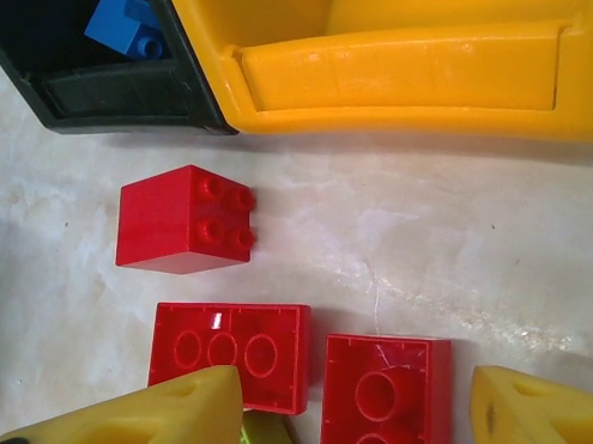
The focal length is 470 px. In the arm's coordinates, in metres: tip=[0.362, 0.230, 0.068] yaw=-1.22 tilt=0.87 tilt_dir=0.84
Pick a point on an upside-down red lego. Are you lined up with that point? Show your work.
Upside-down red lego: pixel (385, 411)
Where the gripper would land if it went straight down: (420, 380)
Error right in the picture ~ -0.010 m
Error up in the picture ~ -0.008 m
Picture right, in the arm's axes = (cos(yaw), sin(yaw)) = (cos(-1.22), sin(-1.22)) = (0.344, -0.939)
Picture up, in the arm's axes = (-sin(yaw), cos(yaw)) = (0.939, 0.344)
Move = error right * picture right + error up * picture up = -0.010 * (0.344, -0.939) + (-0.008) * (0.939, 0.344) = (-0.011, 0.007) m
Target = tip + move = (0.362, 0.230) + (-0.011, 0.007) = (0.351, 0.237) m
Length of the move = sqrt((-0.011)**2 + 0.007**2) = 0.013 m
Lined up (within 0.02 m)? 0.013 < 0.02, so yes
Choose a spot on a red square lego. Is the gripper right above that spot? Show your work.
Red square lego: pixel (186, 219)
Where the gripper would land if it went straight down: (420, 380)
Error right in the picture ~ -0.079 m
Error up in the picture ~ 0.051 m
Picture right, in the arm's axes = (cos(yaw), sin(yaw)) = (cos(-1.22), sin(-1.22)) = (0.344, -0.939)
Picture up, in the arm's axes = (-sin(yaw), cos(yaw)) = (0.939, 0.344)
Move = error right * picture right + error up * picture up = -0.079 * (0.344, -0.939) + 0.051 * (0.939, 0.344) = (0.021, 0.092) m
Target = tip + move = (0.362, 0.230) + (0.021, 0.092) = (0.383, 0.322) m
Length of the move = sqrt(0.021**2 + 0.092**2) = 0.094 m
Lined up (within 0.02 m)? 0.094 >= 0.02, so no
